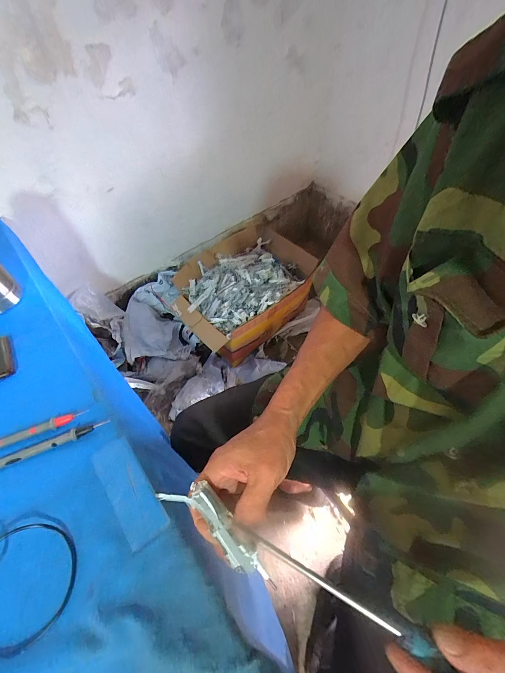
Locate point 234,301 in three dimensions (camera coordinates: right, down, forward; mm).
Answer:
(-63, -123, 991)

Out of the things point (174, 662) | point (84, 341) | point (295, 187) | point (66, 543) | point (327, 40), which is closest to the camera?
point (174, 662)

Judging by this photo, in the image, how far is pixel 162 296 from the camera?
104.3 centimetres

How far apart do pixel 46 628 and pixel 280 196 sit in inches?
52.43

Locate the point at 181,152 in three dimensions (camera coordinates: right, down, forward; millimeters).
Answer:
(-231, -603, 931)

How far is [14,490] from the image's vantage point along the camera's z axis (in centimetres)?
31.1

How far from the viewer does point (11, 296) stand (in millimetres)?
473

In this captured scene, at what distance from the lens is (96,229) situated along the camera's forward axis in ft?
2.665

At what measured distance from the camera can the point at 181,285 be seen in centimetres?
102.8

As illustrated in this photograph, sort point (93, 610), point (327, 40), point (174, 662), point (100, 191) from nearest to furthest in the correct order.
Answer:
point (174, 662) < point (93, 610) < point (100, 191) < point (327, 40)

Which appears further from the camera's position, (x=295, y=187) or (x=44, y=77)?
(x=295, y=187)

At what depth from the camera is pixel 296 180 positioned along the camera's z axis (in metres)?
1.228

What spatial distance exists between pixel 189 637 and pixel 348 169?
1.327 m

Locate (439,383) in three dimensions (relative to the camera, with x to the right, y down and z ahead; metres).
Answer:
(0.181, 0.045, 0.274)

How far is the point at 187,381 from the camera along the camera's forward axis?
1.045 meters

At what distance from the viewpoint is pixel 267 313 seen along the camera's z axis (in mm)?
938

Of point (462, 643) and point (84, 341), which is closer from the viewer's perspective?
point (462, 643)

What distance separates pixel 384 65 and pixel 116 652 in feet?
4.553

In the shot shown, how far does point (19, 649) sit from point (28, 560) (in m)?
0.063

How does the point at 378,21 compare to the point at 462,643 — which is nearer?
the point at 462,643

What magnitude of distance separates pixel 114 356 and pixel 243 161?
3.057ft

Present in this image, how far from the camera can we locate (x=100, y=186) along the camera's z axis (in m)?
0.750

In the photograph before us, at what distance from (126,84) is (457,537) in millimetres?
1030
